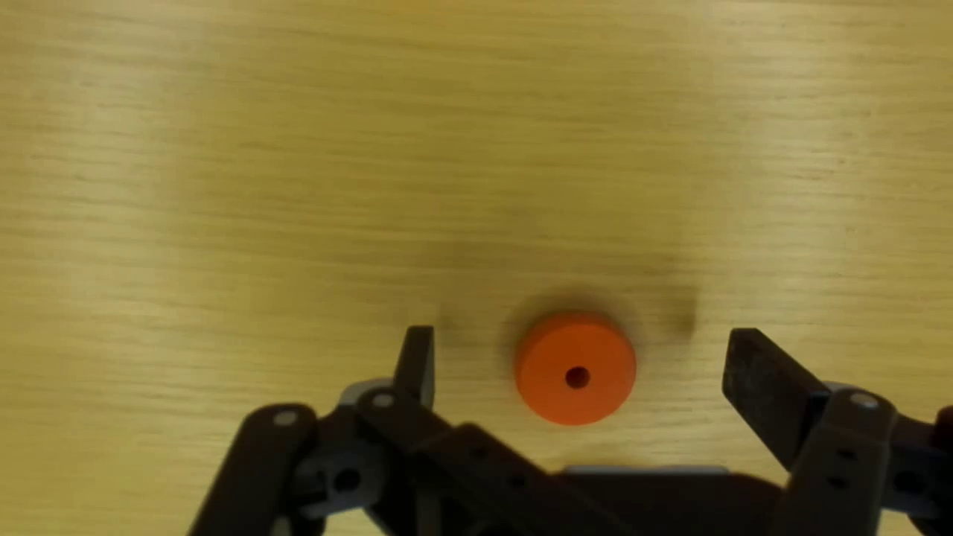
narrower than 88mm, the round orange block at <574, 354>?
yep

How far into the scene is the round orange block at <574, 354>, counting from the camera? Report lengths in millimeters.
163mm

